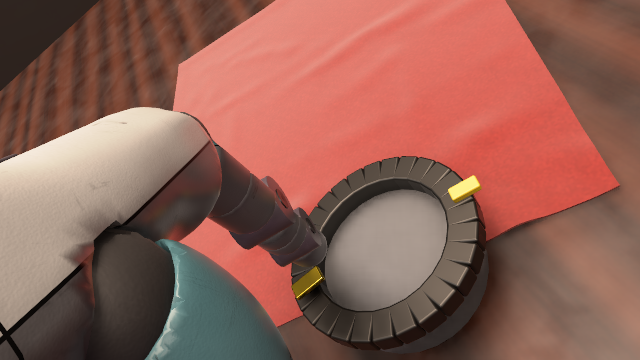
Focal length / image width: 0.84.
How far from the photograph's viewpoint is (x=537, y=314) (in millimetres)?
259

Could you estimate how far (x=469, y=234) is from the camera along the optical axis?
0.25 m

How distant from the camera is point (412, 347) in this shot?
275mm

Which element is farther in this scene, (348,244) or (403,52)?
(403,52)

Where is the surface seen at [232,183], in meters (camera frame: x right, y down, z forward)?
(-0.028, 0.001, 0.174)

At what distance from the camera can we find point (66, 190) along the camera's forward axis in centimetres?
9.3

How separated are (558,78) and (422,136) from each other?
9.0cm

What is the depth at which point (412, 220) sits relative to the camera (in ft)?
0.95

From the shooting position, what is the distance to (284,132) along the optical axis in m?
0.46

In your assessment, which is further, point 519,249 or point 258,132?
point 258,132

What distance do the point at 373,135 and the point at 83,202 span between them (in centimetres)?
31.2

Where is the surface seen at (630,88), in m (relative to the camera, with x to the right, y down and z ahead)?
(0.172, -0.051, 0.300)

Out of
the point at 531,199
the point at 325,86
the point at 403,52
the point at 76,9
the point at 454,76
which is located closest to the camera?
the point at 531,199

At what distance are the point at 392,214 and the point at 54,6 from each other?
2120mm

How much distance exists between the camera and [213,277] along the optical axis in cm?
10.2

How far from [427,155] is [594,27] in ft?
0.43

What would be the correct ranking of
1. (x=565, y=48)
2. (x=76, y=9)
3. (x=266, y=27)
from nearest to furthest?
(x=565, y=48) < (x=266, y=27) < (x=76, y=9)

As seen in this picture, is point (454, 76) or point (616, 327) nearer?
point (616, 327)

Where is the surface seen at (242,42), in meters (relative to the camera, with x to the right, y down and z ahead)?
(-0.085, -0.152, 0.596)

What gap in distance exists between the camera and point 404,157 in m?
0.30

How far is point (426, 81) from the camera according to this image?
0.39m

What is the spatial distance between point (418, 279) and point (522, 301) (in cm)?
5.2

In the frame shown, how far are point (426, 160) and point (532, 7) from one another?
0.17 m
